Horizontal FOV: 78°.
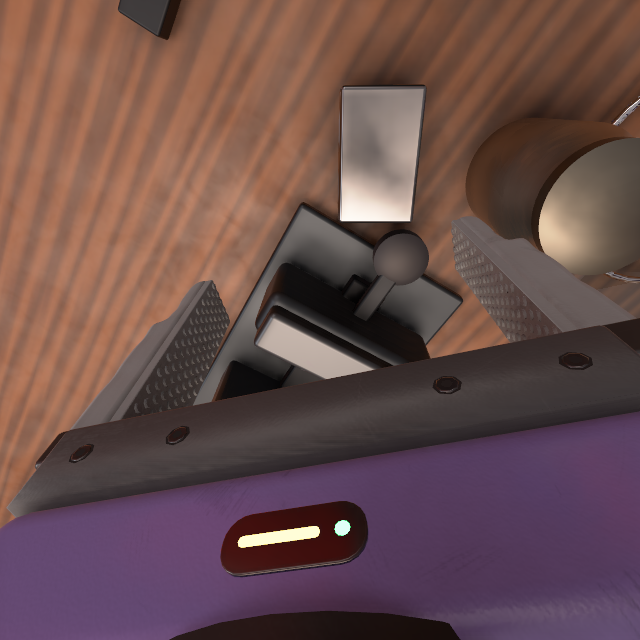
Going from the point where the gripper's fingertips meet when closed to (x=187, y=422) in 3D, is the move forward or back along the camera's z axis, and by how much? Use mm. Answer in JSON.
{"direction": "back", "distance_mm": 107}

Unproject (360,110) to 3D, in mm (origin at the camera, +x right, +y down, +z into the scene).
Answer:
(27, -138, 260)

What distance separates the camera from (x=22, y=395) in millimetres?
464

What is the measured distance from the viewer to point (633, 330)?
0.263ft

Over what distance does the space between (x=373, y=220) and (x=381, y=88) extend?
0.085m

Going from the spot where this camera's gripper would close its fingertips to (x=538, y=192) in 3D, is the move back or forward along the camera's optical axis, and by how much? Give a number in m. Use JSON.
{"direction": "forward", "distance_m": 0.053}

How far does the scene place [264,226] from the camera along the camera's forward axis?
360 millimetres

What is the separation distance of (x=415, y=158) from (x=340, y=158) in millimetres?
52

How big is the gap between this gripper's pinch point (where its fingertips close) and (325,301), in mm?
144

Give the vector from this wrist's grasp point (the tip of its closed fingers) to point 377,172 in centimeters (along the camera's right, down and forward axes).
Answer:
(3.5, -8.3, 9.4)

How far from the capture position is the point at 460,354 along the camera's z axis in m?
0.074

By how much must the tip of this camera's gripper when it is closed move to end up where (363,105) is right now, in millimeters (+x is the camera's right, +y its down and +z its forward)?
(23, -119, 74)

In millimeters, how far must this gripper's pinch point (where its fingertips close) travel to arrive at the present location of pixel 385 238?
142

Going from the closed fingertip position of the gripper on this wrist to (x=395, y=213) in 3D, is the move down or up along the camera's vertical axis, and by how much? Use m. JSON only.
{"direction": "up", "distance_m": 0.058}

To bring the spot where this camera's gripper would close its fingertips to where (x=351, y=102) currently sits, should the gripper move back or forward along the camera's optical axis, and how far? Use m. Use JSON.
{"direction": "forward", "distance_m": 0.073}

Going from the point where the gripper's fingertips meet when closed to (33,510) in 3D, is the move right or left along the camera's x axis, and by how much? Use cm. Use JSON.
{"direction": "left", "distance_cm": 5.7}

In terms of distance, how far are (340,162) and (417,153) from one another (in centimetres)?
5.3

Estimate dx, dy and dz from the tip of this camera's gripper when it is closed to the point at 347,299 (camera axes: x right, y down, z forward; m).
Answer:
(0.019, 0.003, 0.174)

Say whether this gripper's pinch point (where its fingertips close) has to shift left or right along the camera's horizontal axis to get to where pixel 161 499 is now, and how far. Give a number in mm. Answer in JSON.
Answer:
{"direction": "left", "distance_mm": 31}

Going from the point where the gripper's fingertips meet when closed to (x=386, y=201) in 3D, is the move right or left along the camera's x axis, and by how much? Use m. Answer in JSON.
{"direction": "right", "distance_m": 0.043}
